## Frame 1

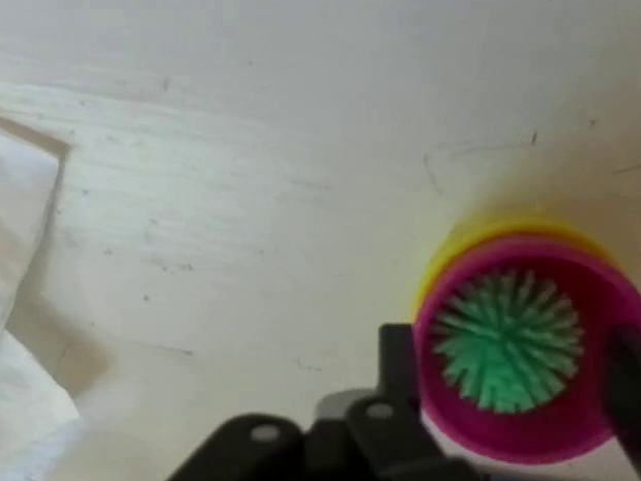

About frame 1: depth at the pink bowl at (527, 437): 7.6in
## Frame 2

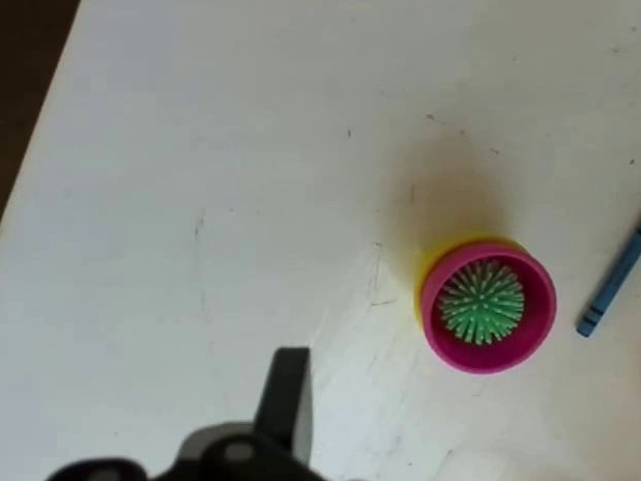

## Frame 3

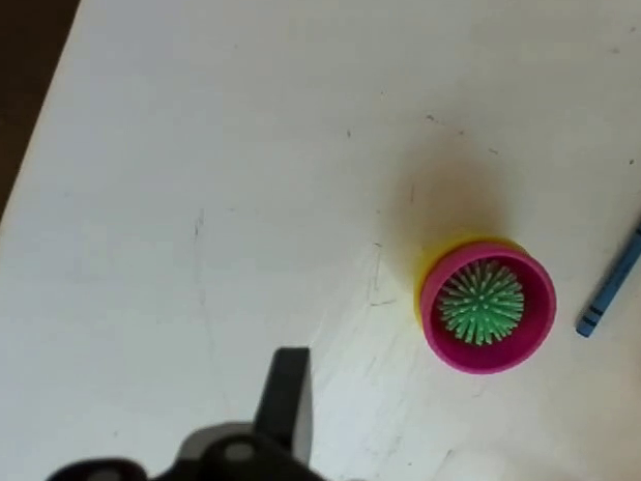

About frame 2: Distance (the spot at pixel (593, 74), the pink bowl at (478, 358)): 5.6in
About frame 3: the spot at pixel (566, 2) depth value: 13.2in
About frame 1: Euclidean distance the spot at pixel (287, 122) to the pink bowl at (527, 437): 4.3in
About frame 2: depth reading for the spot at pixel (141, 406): 15.0in
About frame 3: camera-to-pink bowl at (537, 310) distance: 12.9in
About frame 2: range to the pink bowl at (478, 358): 13.1in
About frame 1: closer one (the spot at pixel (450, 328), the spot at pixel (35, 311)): the spot at pixel (450, 328)
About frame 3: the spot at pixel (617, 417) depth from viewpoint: 16.3in
